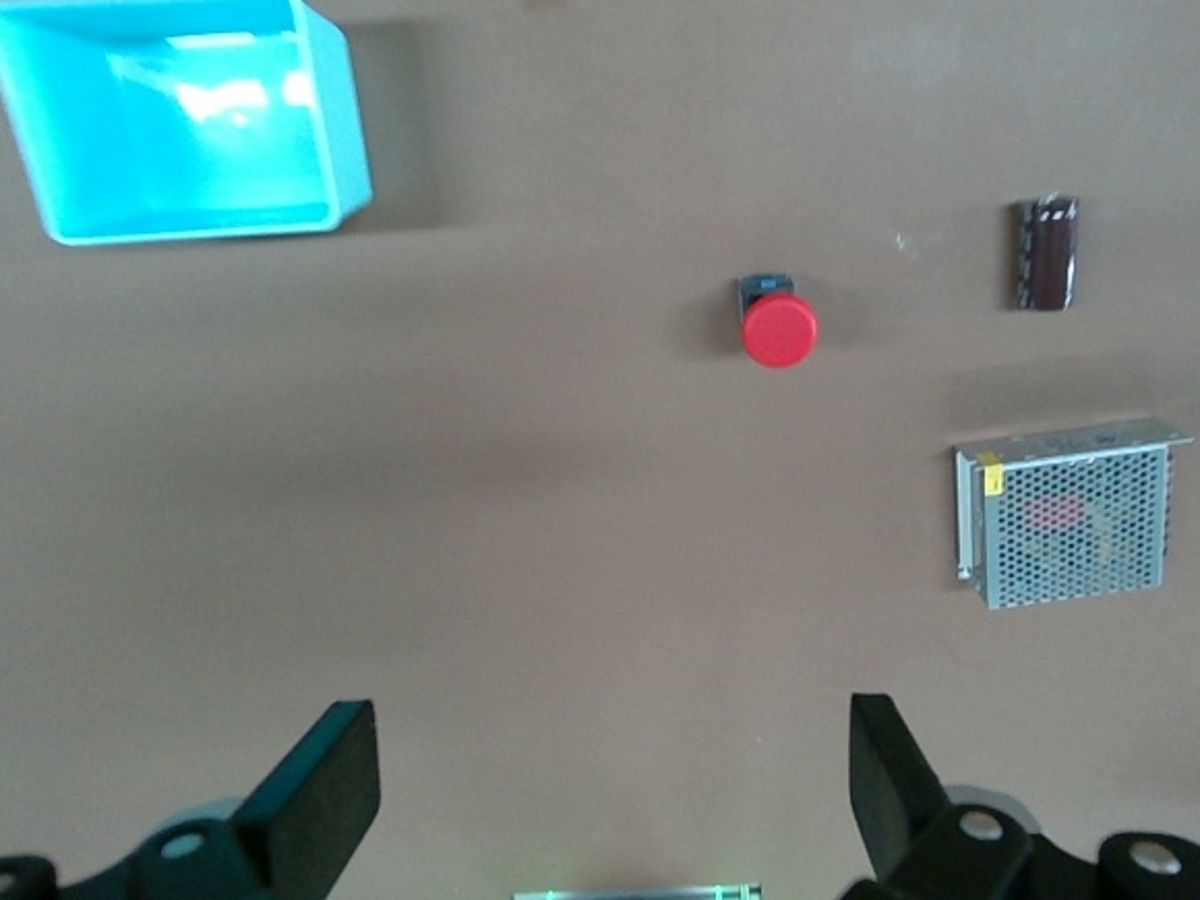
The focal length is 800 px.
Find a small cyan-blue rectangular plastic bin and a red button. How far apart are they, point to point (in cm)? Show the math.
Small cyan-blue rectangular plastic bin: at (176, 112), depth ≈ 43.9 cm
Red button: at (778, 330), depth ≈ 40.7 cm
Gap across the image ≈ 35.0 cm
Depth gap = 43.9 - 40.7 = 3.2 cm
Straight-line distance = √(gap across the image² + depth gap²) = √(35.0² + 3.2²) = 35.1 cm
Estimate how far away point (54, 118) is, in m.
0.39
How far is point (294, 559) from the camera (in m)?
0.53
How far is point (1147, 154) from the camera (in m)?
0.45
